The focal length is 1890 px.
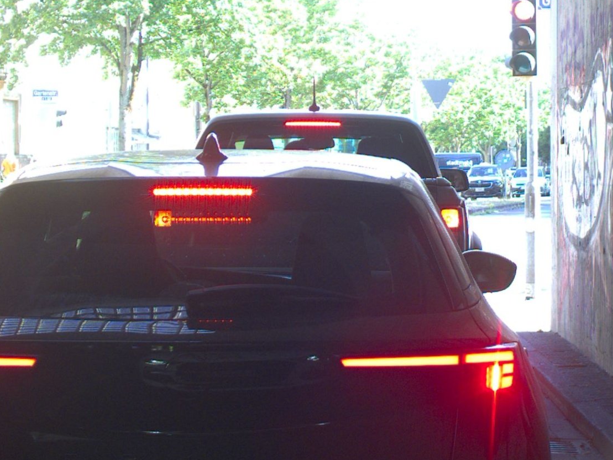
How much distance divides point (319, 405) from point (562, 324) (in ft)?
41.5

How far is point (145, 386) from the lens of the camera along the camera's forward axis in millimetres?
4338

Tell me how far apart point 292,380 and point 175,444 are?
30 centimetres

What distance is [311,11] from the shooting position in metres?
65.6

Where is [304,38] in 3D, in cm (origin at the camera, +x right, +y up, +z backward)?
(-7, 764, -7613)

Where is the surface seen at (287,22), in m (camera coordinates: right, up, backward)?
(-0.69, 7.23, -66.50)

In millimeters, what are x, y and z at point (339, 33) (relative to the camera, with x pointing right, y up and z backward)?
(1360, 7990, -77388)

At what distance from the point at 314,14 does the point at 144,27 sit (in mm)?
9259

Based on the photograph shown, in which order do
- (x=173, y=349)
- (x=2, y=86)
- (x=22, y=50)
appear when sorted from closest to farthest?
(x=173, y=349) → (x=22, y=50) → (x=2, y=86)

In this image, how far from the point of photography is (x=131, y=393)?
4.33 metres

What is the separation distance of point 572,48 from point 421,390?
11.5 meters

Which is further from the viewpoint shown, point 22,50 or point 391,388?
point 22,50

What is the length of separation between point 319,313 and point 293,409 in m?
0.23

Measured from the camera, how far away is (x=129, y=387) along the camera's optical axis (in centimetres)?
437

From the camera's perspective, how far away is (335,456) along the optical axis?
14.2 feet

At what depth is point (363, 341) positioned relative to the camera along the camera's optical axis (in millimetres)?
4414

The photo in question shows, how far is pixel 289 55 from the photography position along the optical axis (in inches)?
2627

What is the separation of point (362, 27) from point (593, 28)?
63764 mm

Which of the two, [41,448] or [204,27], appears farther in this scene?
[204,27]

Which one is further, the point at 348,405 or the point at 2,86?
the point at 2,86

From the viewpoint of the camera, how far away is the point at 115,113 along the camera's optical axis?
7653 cm

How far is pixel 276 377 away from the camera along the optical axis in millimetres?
4306

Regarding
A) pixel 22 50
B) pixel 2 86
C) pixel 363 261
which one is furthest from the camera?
pixel 2 86
